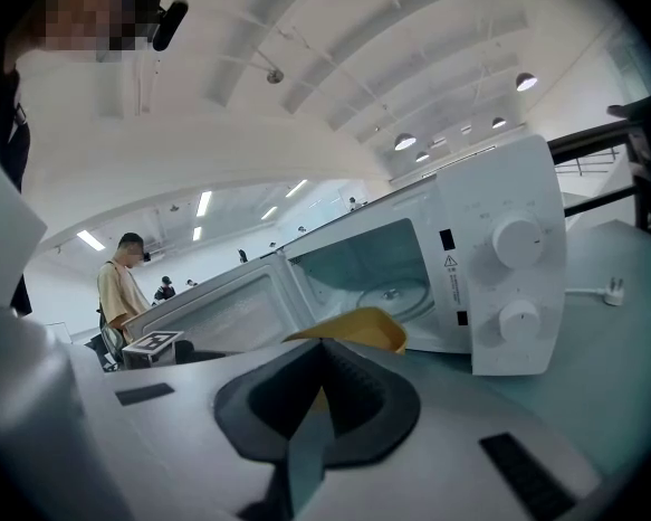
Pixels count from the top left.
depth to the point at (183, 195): 165 centimetres
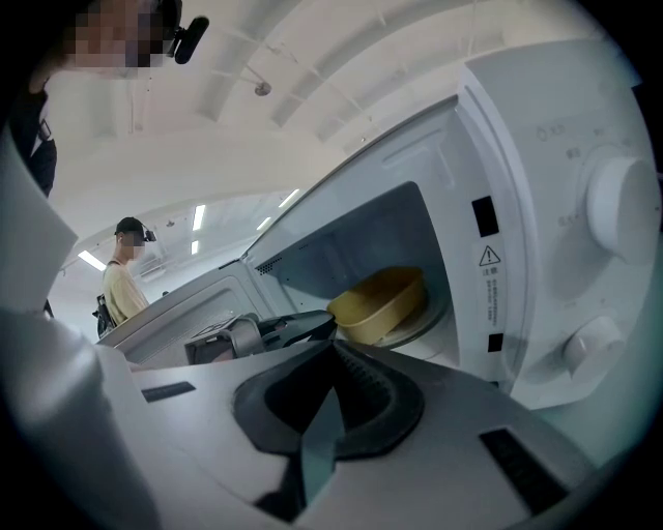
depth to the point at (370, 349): 9 centimetres
